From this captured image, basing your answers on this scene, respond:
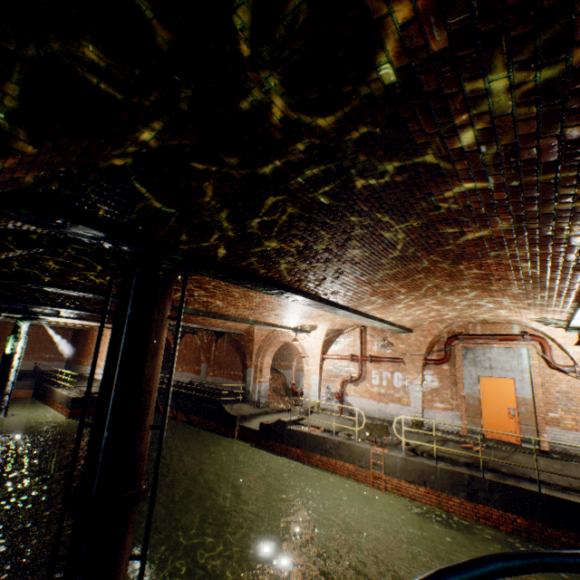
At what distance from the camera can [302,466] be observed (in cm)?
1220

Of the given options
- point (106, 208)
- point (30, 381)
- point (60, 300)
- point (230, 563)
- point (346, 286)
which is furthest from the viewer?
point (30, 381)

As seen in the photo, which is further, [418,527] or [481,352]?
[481,352]

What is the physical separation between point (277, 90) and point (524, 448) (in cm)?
1271

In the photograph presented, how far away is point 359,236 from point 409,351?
31.1 ft

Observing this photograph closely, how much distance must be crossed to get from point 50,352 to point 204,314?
24995 mm

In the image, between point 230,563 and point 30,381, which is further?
point 30,381

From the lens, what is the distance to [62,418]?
16.9 meters

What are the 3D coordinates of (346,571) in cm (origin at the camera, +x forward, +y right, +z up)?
(1020, 199, -990)

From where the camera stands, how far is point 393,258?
195 inches

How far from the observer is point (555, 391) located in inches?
372

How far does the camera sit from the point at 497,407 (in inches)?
404

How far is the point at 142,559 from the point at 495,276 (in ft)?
26.6

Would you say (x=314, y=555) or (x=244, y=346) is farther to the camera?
(x=244, y=346)

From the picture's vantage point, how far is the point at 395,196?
3.10 m

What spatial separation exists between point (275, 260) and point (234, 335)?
1471 cm

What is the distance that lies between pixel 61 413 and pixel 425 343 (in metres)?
21.3

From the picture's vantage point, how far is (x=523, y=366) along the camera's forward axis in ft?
32.8

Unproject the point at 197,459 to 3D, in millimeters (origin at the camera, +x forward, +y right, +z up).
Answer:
(16516, -5290, -9677)

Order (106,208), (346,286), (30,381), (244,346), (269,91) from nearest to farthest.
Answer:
(269,91) < (106,208) < (346,286) < (244,346) < (30,381)

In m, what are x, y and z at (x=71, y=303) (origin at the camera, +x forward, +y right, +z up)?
(10.97, -8.28, -0.50)

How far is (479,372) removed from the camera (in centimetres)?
1075

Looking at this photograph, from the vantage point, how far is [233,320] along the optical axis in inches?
438
